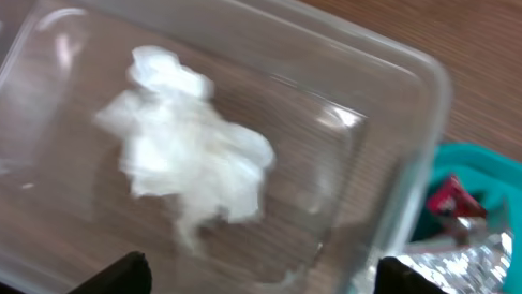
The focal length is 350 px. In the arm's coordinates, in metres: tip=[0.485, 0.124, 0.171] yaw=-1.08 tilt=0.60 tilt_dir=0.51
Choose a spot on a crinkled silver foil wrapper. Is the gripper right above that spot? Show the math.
Crinkled silver foil wrapper: at (466, 269)
Where the gripper would land: (264, 223)
Offset right in the picture ~ 0.130 m
Offset up in the picture ~ -0.025 m
Picture right, in the arm's axes = (cos(yaw), sin(yaw)) = (cos(-1.08), sin(-1.08)) = (0.471, -0.882)
Picture up, in the arm's axes = (-sin(yaw), cos(yaw)) = (0.882, 0.471)
Move = offset right * picture right + offset up * picture up = 0.130 * (0.471, -0.882) + (-0.025) * (0.882, 0.471) = (0.039, -0.126) m
New position = tip + move = (0.485, 0.124) + (0.039, -0.126) = (0.524, -0.002) m
Distance to move = sqrt(0.039**2 + (-0.126)**2) = 0.132 m
Lined up (within 0.02 m)? 0.132 >= 0.02, so no
